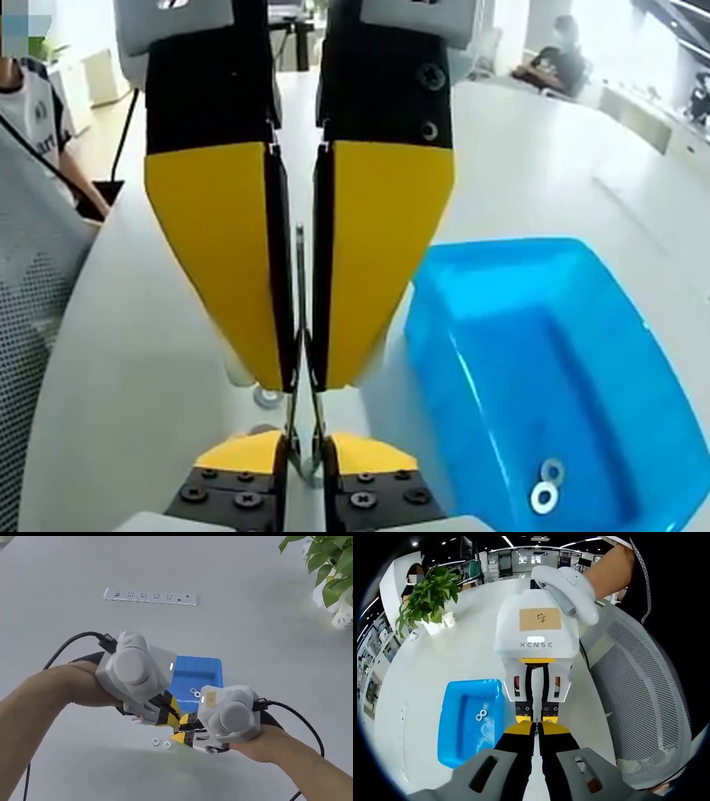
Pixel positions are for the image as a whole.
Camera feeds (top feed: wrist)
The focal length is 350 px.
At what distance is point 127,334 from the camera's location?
0.551 ft

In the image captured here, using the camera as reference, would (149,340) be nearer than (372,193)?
No

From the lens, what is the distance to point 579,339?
0.179 meters

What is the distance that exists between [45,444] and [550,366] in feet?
0.906

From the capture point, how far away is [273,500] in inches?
2.56

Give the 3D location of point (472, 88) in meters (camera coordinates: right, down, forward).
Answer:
(0.261, -0.379, 0.667)

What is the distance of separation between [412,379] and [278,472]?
4.09 inches

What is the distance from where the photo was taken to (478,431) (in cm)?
11.1

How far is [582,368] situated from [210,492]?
0.654 feet

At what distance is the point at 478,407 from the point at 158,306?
17.9 cm

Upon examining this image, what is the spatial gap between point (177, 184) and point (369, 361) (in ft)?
0.154

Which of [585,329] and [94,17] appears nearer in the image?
[585,329]

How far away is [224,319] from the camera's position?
0.058 m

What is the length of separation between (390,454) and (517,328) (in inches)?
5.45

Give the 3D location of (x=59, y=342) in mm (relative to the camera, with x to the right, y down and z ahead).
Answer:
(-175, 46, 153)

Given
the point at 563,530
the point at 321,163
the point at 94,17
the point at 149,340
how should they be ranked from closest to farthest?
the point at 321,163, the point at 563,530, the point at 149,340, the point at 94,17

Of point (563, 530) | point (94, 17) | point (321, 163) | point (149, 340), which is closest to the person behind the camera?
point (321, 163)

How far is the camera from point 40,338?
16.3 centimetres

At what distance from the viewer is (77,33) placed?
237.3 centimetres

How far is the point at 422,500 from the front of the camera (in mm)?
66

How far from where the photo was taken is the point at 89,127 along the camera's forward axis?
240.3 centimetres

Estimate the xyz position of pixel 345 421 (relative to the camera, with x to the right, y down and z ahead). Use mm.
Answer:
(-3, 70, 150)
